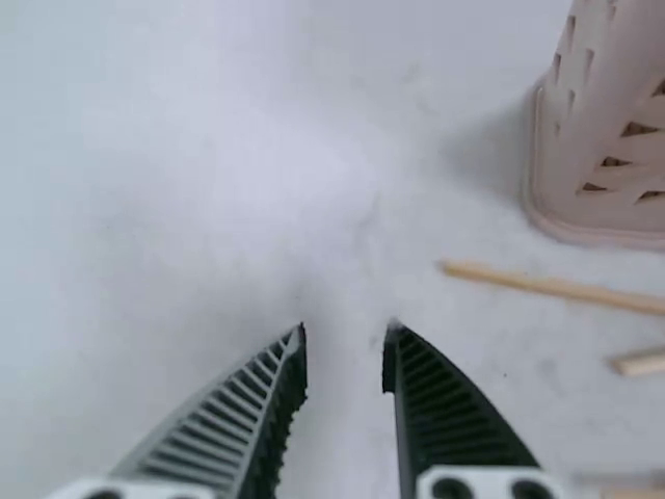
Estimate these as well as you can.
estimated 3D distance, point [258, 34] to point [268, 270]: 0.108 meters.
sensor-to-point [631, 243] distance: 0.162 meters.
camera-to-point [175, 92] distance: 0.210 meters.
